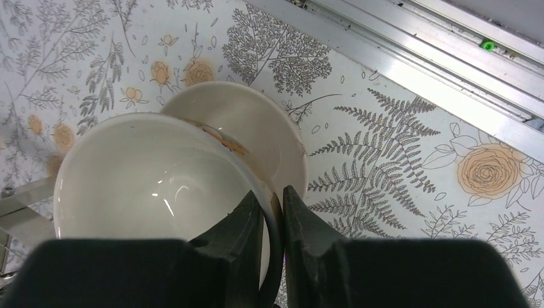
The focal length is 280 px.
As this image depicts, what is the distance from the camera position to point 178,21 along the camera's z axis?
0.233 metres

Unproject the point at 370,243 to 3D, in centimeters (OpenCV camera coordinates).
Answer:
(1.2, 1.1, 3.4)

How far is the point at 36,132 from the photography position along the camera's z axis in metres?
0.303

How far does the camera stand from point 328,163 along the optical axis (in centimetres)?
22.9

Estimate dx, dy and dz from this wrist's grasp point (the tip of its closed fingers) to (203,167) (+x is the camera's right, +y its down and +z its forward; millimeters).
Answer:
(-41, -12, 15)

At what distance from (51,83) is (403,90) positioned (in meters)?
0.335

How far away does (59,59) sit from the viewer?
0.274m

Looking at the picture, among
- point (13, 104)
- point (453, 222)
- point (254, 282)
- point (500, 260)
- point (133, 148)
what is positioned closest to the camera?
point (500, 260)

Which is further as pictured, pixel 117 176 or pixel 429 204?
pixel 429 204

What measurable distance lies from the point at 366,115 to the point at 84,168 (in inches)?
7.28

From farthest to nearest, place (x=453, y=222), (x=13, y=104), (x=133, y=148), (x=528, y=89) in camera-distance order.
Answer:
(x=13, y=104) > (x=453, y=222) > (x=528, y=89) > (x=133, y=148)

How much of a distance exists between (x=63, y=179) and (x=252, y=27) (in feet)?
0.546

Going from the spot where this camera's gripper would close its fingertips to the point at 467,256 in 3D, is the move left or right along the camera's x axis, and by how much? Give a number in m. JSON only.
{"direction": "right", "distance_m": 0.024}

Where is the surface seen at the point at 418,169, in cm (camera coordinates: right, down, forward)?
(11.0, 0.9, 21.2)

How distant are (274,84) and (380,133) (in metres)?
0.092

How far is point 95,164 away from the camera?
0.443 feet

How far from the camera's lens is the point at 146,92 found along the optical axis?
257 millimetres

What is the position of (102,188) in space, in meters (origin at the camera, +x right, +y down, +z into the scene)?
(-0.091, 0.017, 0.145)

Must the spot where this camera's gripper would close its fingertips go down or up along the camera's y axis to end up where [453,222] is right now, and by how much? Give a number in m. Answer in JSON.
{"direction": "down", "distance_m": 0.032}

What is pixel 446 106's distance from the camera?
19.9 cm

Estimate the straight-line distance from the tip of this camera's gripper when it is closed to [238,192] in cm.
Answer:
2.5

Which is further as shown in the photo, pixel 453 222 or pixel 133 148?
pixel 453 222

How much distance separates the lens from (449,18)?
0.187m

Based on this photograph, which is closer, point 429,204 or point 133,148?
point 133,148

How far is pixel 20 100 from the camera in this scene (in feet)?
0.978

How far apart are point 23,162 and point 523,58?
1.581ft

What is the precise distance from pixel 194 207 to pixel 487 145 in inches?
8.19
